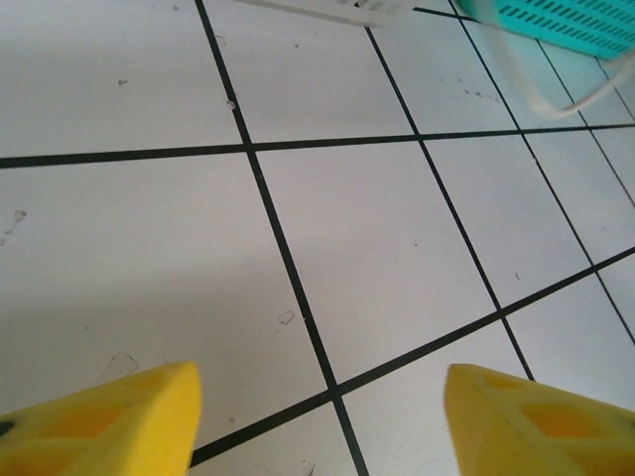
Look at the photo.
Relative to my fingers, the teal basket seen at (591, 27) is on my right.
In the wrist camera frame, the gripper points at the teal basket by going up.
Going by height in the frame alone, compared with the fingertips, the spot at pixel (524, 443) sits lower.
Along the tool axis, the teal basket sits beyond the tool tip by 11.8 inches.
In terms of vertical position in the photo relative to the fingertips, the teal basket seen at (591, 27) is further up.
